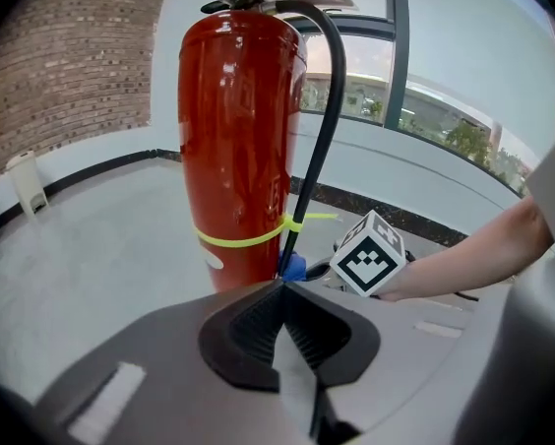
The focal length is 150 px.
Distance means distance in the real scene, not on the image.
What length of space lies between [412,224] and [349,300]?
733 mm

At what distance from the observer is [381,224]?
168 millimetres

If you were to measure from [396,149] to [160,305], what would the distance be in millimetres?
868

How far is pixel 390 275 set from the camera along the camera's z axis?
14.0cm

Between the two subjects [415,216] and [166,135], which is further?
[166,135]

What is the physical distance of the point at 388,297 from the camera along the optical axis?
6.73 inches

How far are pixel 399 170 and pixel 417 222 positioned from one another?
0.849ft

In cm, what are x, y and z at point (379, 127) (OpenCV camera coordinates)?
(39.4, -36.0, 43.5)

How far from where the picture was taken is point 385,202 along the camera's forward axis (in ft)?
1.839

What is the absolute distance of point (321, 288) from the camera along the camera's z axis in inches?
3.86

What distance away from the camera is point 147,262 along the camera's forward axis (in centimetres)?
32.9

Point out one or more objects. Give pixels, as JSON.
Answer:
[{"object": "cylinder", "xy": [238, 137]}, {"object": "black hose", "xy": [325, 137]}, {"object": "yellow tie", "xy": [252, 237]}]

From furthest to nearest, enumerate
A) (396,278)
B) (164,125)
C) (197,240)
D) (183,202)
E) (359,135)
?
1. (164,125)
2. (183,202)
3. (359,135)
4. (197,240)
5. (396,278)

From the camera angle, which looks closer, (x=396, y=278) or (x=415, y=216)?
(x=396, y=278)

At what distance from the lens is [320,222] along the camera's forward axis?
582 millimetres

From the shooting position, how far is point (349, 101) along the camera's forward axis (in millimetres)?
667

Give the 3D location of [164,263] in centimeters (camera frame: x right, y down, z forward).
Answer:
(-29.8, 11.4, 34.0)

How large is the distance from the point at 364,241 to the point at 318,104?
3.248 feet
